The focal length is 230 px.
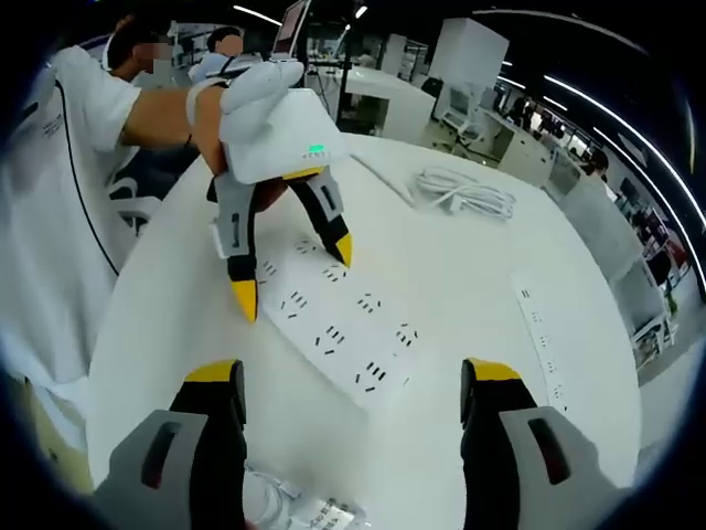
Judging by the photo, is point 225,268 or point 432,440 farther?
point 225,268

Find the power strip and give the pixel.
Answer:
[337, 326]

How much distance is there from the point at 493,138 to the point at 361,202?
3.411 m

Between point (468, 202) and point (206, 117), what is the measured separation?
43.3cm

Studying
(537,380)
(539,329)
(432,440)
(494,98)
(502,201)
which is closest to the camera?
(432,440)

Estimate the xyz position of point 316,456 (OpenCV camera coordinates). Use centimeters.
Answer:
(-3.0, 15.7, 14.0)

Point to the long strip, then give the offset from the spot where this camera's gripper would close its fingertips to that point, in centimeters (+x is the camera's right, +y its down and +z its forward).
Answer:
(541, 331), offset (27.3, 4.6, 12.8)

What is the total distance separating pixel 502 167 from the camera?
2.360m

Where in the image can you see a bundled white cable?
(463, 193)

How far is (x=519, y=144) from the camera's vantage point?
6.651 ft

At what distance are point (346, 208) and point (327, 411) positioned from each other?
0.268 m

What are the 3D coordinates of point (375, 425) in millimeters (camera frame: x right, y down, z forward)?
(20, 139, 166)

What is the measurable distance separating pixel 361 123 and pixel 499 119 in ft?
6.470

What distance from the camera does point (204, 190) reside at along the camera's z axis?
0.317m

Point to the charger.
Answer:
[314, 510]

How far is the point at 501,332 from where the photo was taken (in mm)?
245

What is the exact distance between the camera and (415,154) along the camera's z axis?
0.535 metres

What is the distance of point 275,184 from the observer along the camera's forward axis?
0.618 ft

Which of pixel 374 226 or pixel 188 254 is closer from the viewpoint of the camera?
pixel 188 254

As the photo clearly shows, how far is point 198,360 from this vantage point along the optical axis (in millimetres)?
169

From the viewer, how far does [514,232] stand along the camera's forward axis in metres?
0.404
